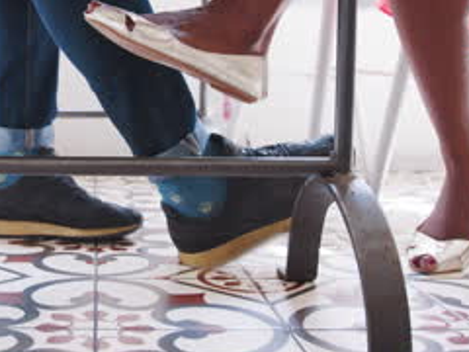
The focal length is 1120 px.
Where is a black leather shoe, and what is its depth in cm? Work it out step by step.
Position in the image: (243, 206)
Endpoints: (180, 261), (331, 137)
Size in pixels = sqrt((331 - 180)^2 + (261 - 137)^2) = 195 px
Physical size ≈ 26.3 cm
Depth = focal length * physical size / size in pixels = 1120 * 26.3 / 195 = 151.1 cm
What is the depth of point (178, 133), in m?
1.48
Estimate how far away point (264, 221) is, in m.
1.51
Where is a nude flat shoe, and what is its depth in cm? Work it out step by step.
Position in the image: (180, 53)
Endpoints: (85, 14), (266, 88)
Size in pixels = sqrt((266 - 85)^2 + (88 - 14)^2) = 196 px
Physical size ≈ 23.9 cm
Depth = focal length * physical size / size in pixels = 1120 * 23.9 / 196 = 136.6 cm
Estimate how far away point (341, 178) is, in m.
1.32
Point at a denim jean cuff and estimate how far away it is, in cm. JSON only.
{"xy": [18, 139], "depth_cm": 175.3}
